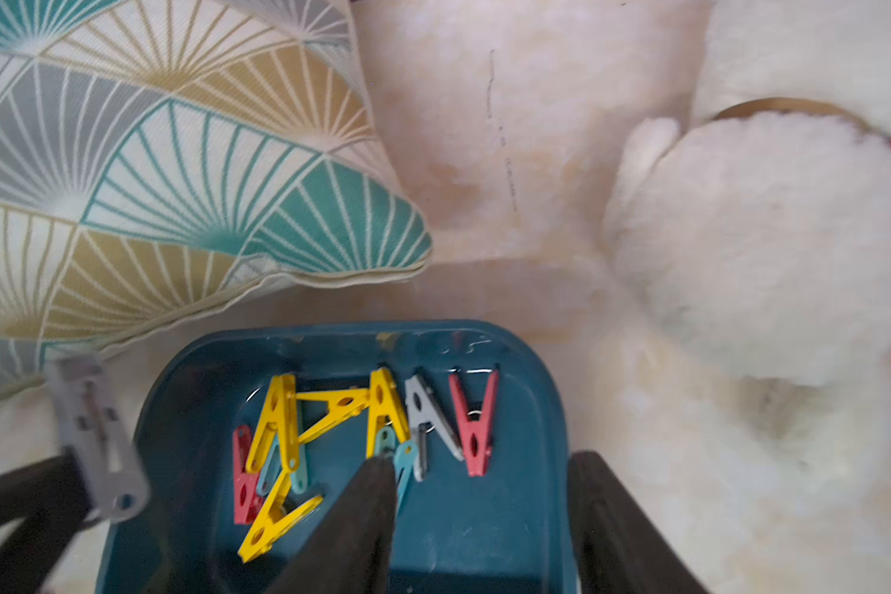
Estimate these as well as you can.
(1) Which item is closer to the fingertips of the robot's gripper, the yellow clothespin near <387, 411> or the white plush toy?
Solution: yellow clothespin
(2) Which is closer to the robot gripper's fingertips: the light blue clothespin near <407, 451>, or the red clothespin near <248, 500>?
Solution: light blue clothespin
